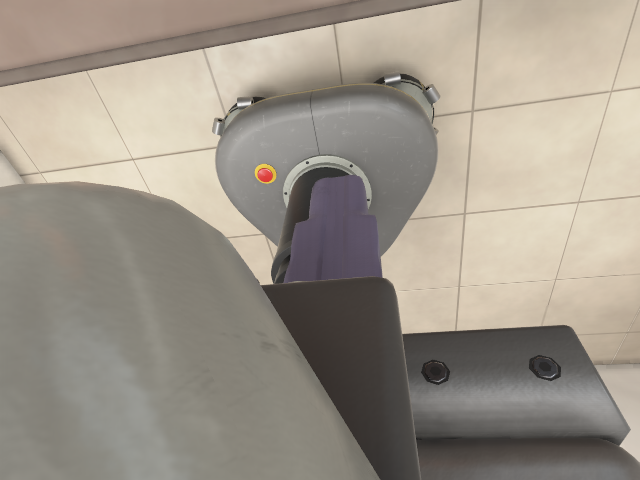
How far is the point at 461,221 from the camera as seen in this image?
1.167 metres

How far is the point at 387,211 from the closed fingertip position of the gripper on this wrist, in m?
0.711

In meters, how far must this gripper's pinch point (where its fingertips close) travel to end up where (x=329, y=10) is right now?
0.134

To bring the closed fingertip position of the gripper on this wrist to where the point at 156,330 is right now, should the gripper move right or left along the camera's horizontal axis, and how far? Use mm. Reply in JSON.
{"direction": "left", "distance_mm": 19}

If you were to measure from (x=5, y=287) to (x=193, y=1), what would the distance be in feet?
0.827

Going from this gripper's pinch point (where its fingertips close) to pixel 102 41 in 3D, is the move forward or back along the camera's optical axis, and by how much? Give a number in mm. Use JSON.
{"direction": "forward", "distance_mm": 79}

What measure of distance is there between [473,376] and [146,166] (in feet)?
3.978

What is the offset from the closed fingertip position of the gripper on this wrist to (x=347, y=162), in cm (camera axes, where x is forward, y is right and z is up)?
(61.7, 4.8, 14.6)

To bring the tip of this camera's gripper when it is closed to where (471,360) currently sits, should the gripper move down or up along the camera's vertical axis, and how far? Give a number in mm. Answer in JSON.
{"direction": "down", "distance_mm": 36}

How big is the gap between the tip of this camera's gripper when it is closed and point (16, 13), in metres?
0.243

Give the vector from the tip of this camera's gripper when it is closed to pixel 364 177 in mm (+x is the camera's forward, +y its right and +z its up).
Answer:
(636, 85, 118)

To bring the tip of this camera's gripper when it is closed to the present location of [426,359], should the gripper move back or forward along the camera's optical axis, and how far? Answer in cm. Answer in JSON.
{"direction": "back", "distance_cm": 9.0}

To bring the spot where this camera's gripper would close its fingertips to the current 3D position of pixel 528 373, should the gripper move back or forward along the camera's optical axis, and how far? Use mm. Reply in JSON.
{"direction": "back", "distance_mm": 95}

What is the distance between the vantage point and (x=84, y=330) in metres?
0.020

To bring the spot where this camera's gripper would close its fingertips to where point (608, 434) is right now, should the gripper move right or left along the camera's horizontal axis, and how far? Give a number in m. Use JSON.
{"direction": "right", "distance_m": 0.033}

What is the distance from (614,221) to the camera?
113.0 centimetres

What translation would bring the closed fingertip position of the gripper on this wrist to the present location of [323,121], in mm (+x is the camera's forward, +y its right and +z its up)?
(573, -3, 217)

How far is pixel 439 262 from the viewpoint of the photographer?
1.278 meters

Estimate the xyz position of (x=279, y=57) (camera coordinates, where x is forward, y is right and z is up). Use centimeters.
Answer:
(90.5, -9.8, 44.2)

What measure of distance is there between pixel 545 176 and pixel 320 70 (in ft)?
2.268
